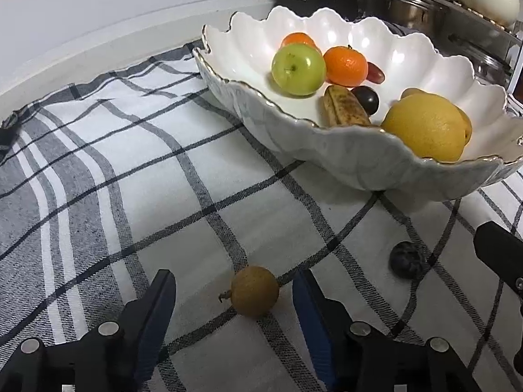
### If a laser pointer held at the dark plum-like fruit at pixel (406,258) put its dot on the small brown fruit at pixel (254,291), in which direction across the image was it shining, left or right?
Left

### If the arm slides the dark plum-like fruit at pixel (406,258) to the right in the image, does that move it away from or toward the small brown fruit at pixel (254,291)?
Away from

